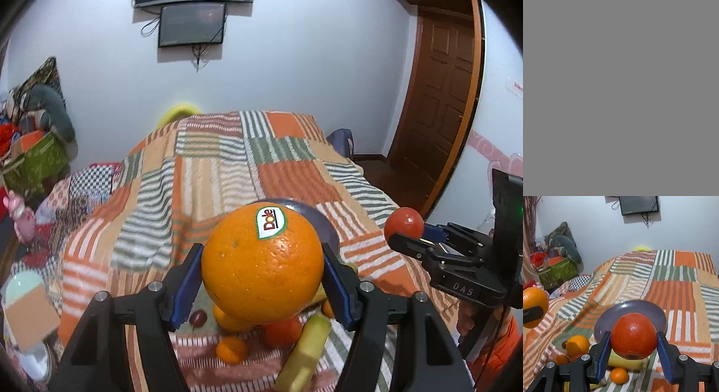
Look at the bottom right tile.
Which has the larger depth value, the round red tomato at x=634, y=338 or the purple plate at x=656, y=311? The purple plate.
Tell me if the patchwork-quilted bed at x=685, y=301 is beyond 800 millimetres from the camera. No.
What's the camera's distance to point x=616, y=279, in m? Its depth is about 0.540 metres.
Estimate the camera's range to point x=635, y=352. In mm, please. Looks like 88 millimetres.
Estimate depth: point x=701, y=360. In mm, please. Roughly 172 millimetres from the viewpoint.
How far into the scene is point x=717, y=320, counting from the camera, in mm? It's about 240 millimetres away.
